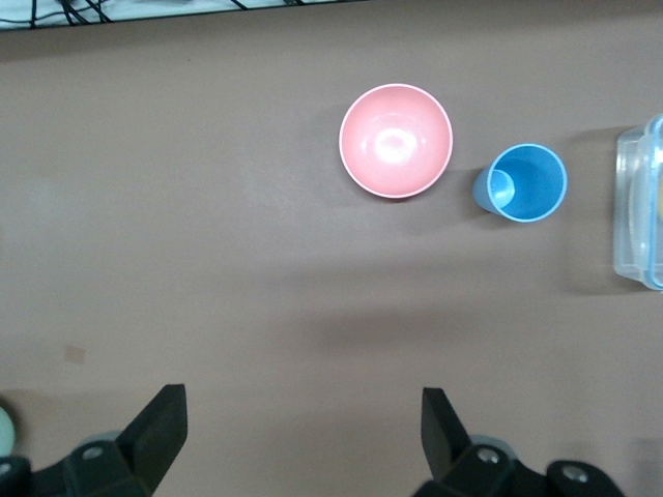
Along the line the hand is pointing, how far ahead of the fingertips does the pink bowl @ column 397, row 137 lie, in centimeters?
37.7 centimeters
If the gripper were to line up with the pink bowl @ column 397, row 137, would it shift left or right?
Right
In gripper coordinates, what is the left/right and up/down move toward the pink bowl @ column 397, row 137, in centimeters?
Right: 9.6 centimeters and up: 16.4 centimeters
